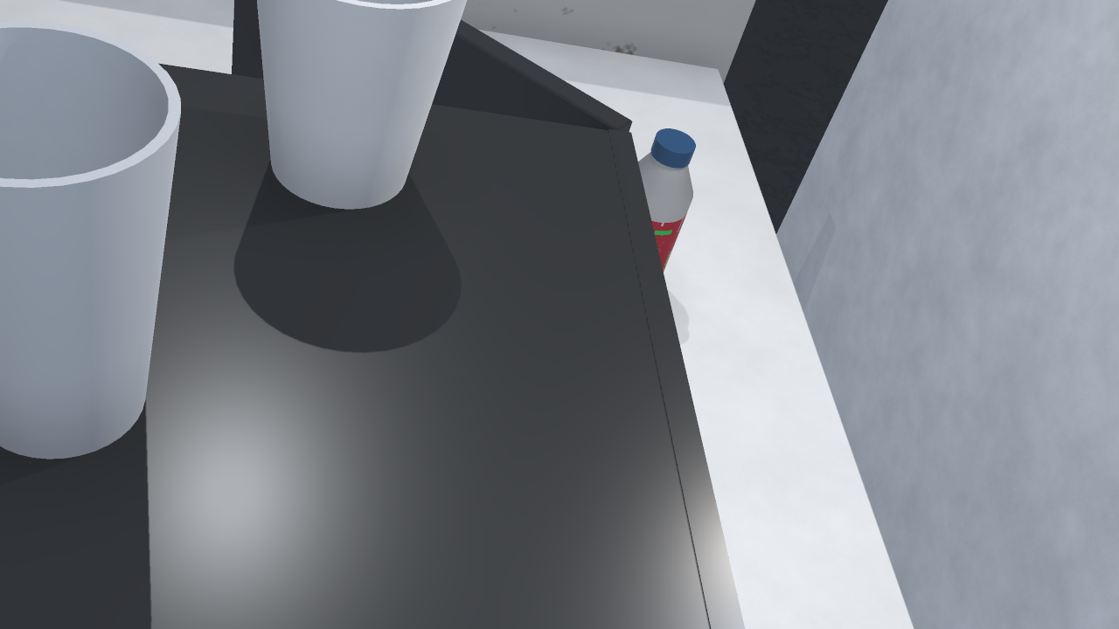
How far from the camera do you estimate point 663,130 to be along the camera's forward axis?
799 millimetres

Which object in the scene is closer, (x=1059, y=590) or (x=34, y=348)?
(x=34, y=348)

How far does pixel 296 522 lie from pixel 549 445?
9.0cm

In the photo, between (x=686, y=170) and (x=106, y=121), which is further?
(x=686, y=170)

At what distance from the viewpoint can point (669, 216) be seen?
31.79 inches

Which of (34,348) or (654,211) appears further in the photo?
(654,211)

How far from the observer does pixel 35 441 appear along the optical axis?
0.32 m

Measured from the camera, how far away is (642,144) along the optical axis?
1028 mm

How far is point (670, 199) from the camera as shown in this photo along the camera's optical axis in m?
0.80

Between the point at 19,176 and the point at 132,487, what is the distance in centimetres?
9.6

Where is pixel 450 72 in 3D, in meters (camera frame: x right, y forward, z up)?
(-0.056, 0.573, 0.125)

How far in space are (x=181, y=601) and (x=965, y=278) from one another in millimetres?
806

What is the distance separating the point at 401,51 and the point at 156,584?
0.634ft

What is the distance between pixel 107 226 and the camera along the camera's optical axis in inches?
10.60

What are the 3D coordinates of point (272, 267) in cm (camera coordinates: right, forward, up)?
(-10.6, 40.8, 1.7)

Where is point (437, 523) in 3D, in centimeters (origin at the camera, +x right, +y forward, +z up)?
(-3.8, 34.4, -6.5)

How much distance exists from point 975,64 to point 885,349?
27.9 centimetres

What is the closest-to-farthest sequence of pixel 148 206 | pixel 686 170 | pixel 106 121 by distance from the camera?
pixel 148 206, pixel 106 121, pixel 686 170

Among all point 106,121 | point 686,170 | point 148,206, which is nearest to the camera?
point 148,206

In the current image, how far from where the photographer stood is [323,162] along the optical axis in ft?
1.38

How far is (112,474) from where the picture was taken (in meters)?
0.33

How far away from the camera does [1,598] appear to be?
0.29 meters

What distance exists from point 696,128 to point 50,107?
82.0cm
